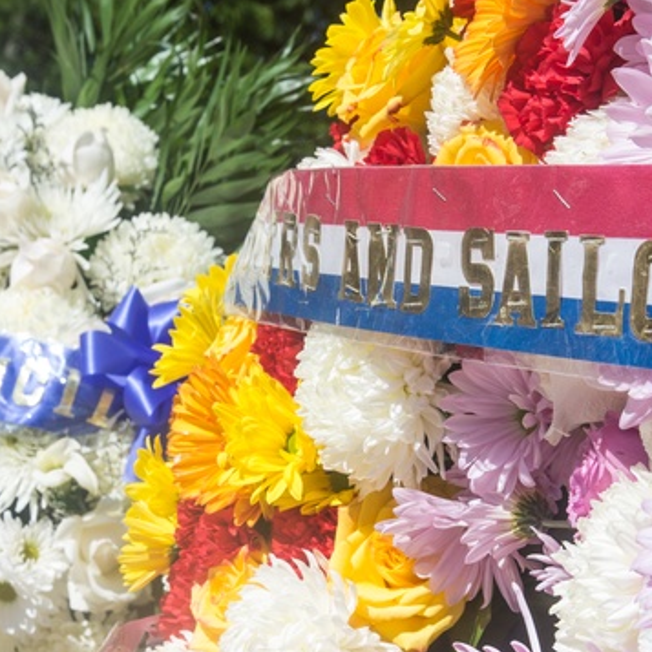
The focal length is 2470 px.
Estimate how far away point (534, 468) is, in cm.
95.7
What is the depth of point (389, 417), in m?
0.991
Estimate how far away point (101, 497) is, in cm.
147.2
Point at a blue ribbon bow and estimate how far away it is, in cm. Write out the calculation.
Pixel: (134, 362)
Edges: (126, 291), (128, 472)
Apparent size = √((128 − 126)² + (472 − 291)²) = 181 px
Actual size ≈ 10.7 cm
Distance = focal length × actual size / apparent size = 2470 × 10.7 / 181 = 146.0 cm
